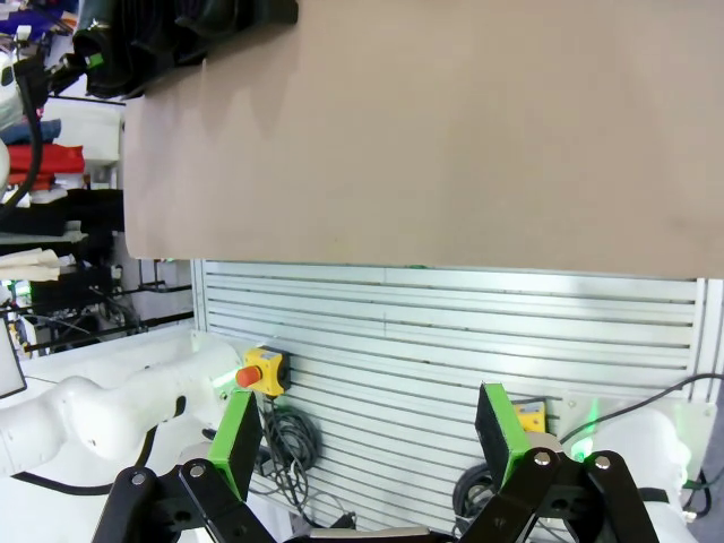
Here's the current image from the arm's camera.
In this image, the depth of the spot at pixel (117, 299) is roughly 277.8 centimetres.
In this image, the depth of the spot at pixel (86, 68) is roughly 54.3 centimetres.
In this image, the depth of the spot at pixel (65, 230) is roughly 148.2 centimetres.
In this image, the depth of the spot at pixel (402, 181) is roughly 47.1 centimetres.
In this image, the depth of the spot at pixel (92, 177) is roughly 264.3 centimetres.
